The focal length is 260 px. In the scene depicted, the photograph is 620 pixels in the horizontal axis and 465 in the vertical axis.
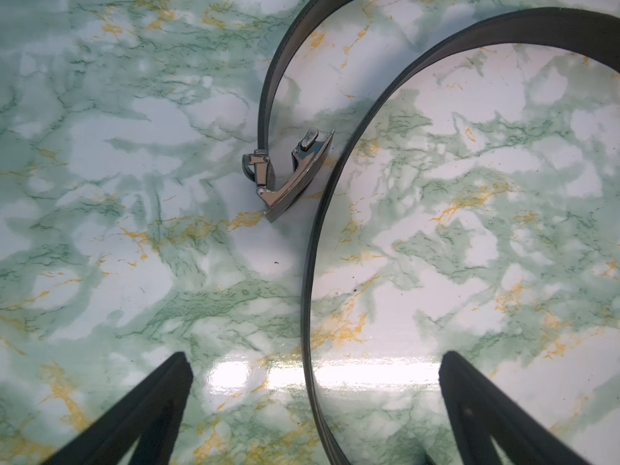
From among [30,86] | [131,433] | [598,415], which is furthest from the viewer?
[598,415]

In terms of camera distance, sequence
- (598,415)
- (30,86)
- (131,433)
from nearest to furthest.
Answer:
(131,433)
(30,86)
(598,415)

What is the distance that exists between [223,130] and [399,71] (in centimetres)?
14.8

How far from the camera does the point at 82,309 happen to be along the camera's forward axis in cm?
18.3

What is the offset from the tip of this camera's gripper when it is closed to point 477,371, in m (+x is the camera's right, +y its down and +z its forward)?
(0.052, -0.005, -0.014)

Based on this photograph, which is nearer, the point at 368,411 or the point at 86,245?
the point at 86,245

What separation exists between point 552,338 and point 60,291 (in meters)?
0.38

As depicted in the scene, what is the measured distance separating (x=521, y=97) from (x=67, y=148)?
1.184ft

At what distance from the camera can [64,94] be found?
0.589 ft

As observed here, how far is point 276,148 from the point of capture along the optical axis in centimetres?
19.7

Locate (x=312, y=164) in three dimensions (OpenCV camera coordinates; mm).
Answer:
(2, -40, 159)

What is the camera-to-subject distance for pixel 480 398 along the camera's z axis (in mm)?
75

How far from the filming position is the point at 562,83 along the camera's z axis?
0.22 metres

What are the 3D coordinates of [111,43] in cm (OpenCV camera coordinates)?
(-14.5, -12.9, 18.3)

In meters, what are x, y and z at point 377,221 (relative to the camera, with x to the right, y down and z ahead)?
(0.053, -0.008, 0.206)

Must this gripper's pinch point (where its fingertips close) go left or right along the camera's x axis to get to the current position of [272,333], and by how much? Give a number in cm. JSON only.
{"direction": "left", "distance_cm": 2.7}

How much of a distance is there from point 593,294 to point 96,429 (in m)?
0.34

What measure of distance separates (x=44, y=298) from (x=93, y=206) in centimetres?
6.6

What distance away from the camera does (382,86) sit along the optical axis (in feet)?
0.68

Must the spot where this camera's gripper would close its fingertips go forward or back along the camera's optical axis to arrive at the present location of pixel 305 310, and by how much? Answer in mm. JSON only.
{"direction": "forward", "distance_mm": 95}

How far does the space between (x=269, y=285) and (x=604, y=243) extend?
29.2cm

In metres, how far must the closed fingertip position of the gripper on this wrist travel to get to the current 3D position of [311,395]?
0.11

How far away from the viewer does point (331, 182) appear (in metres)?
0.18

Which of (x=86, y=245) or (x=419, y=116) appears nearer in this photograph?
(x=86, y=245)

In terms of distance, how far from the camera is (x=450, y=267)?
0.700ft

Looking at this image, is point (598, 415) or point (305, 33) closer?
point (305, 33)

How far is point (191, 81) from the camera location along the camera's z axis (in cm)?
18.9
